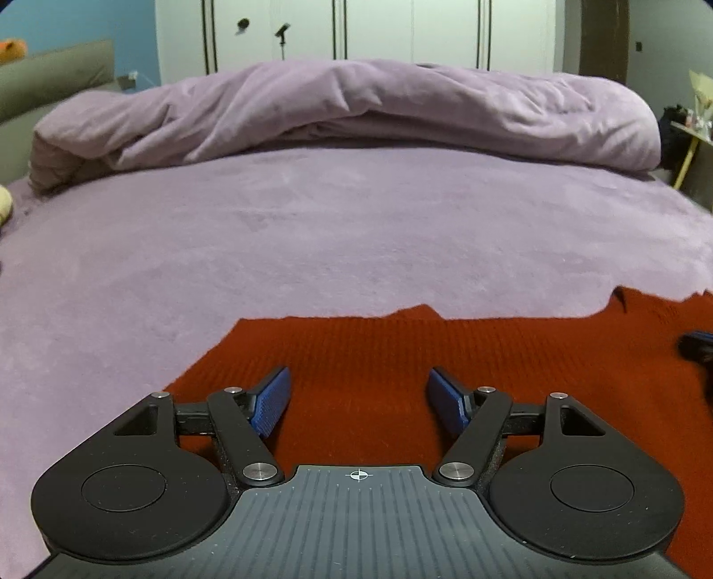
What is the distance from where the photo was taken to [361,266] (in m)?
0.25

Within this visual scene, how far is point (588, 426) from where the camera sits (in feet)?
0.24

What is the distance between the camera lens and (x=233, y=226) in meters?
0.31

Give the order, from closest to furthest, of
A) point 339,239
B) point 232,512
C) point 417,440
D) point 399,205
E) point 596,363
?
point 232,512, point 417,440, point 596,363, point 339,239, point 399,205

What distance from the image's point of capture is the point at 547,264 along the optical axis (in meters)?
0.24

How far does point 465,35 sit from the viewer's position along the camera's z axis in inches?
51.58

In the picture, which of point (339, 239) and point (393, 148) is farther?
point (393, 148)

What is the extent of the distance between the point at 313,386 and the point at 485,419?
89 millimetres

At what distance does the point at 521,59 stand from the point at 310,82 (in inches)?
62.76

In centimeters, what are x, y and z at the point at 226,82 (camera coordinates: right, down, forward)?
(-26.0, -42.4, 52.9)

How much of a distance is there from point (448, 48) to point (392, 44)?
11.83 inches

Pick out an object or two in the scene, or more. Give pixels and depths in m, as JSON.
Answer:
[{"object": "red garment", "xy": [446, 356], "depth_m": 0.154}, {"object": "bed", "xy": [312, 232], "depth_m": 0.294}]

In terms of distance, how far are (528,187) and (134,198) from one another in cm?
57.2

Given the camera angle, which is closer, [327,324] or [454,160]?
[327,324]

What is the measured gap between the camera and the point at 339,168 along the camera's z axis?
1.435 ft

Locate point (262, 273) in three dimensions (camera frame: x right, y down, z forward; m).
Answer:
(-0.071, -0.016, 0.247)

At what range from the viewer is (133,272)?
25.6 centimetres

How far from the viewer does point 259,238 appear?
0.29 m
